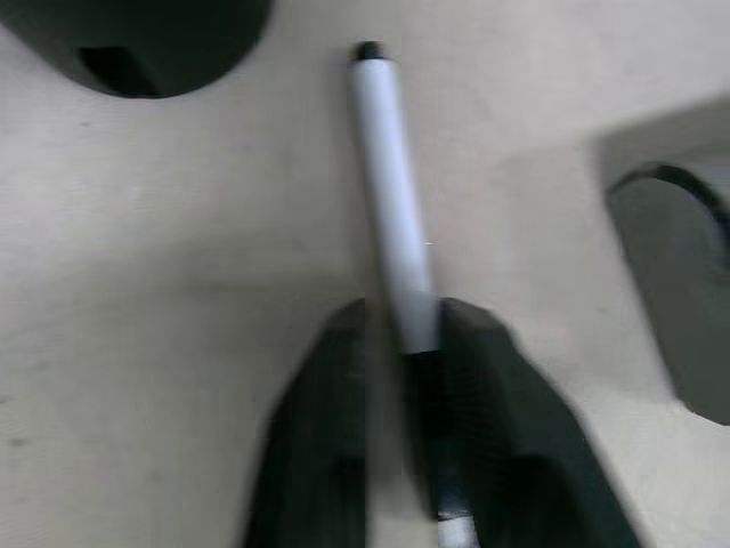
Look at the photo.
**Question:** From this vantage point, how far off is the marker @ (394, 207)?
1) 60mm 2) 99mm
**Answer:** 2) 99mm

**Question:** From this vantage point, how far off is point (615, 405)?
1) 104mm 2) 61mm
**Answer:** 1) 104mm

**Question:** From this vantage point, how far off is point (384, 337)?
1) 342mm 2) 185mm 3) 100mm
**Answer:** 3) 100mm

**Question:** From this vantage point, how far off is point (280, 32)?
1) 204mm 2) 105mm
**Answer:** 2) 105mm

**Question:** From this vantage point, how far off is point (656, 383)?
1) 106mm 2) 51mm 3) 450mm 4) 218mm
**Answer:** 1) 106mm

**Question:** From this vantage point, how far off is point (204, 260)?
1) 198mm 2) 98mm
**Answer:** 2) 98mm

